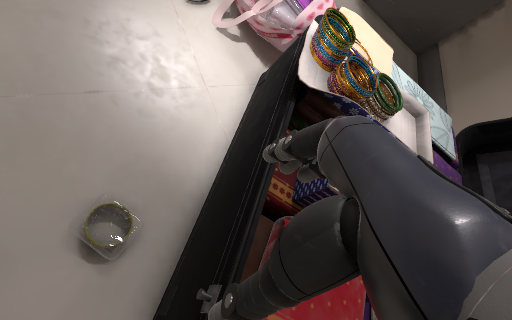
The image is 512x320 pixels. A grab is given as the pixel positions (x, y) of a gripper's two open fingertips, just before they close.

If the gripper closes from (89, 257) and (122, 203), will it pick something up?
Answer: Yes

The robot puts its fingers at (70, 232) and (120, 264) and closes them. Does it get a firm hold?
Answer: No

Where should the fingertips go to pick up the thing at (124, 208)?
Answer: [[81, 211], [132, 242]]

